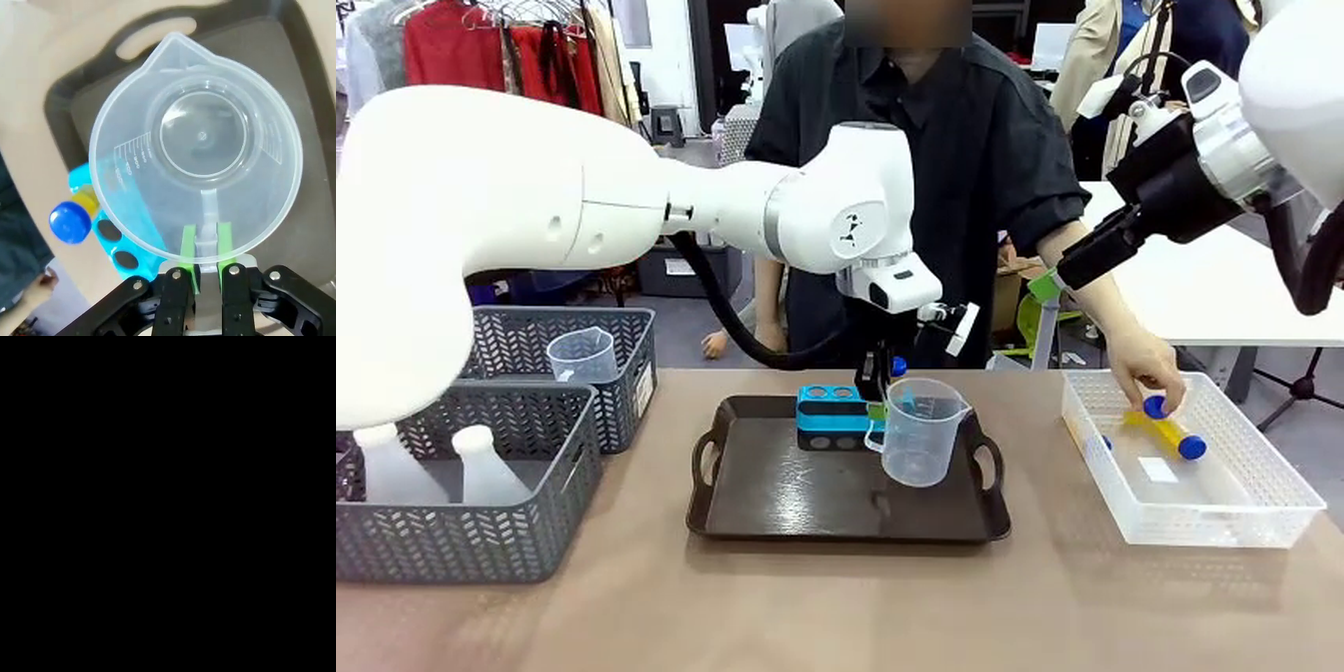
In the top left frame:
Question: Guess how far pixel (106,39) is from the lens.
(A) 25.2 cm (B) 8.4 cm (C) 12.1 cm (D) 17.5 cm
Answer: A

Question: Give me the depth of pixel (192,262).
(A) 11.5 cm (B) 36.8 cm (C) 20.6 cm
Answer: A

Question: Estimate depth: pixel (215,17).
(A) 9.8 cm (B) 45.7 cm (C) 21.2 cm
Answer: C

